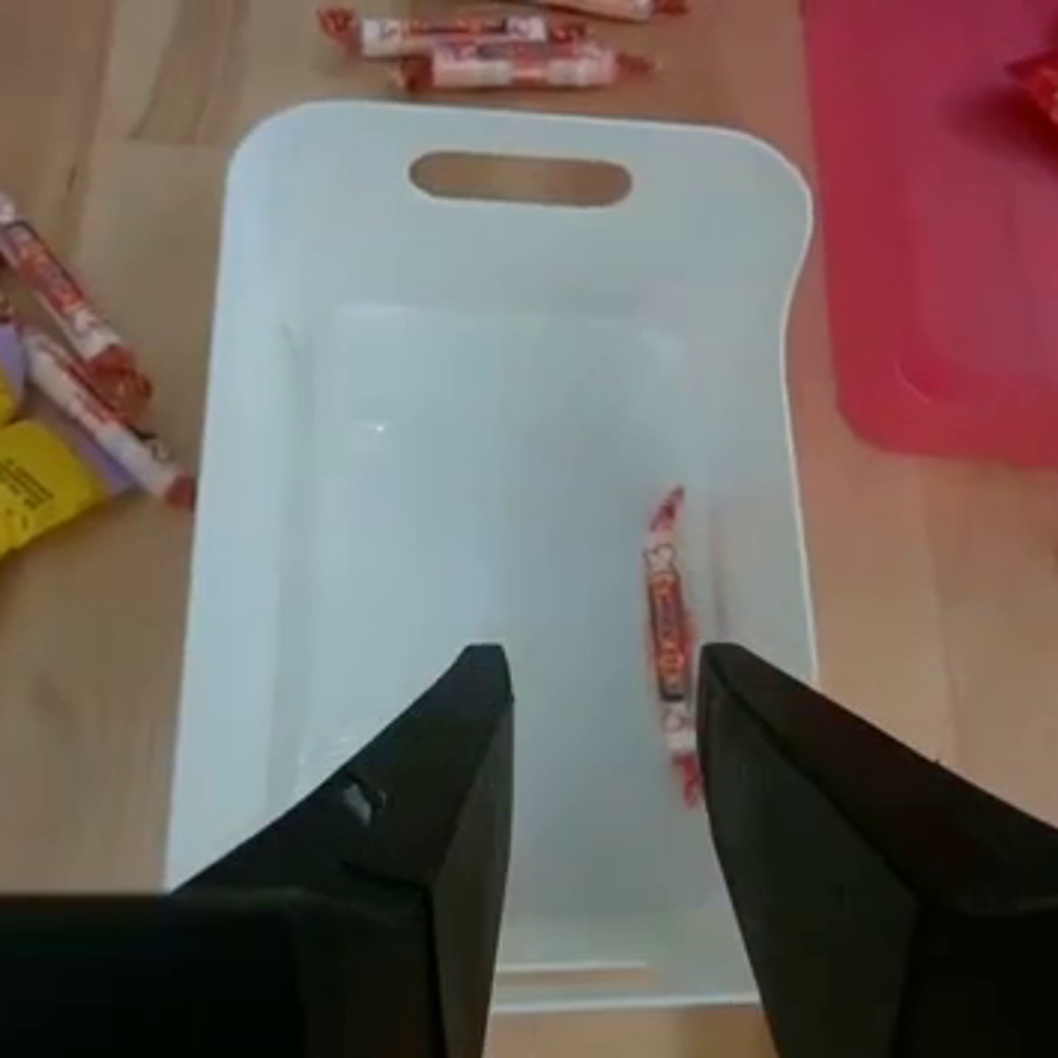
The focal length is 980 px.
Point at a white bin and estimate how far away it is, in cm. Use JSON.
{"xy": [497, 363], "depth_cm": 29.6}
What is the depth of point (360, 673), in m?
0.263
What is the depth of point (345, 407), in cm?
28.5
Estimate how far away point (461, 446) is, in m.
0.287
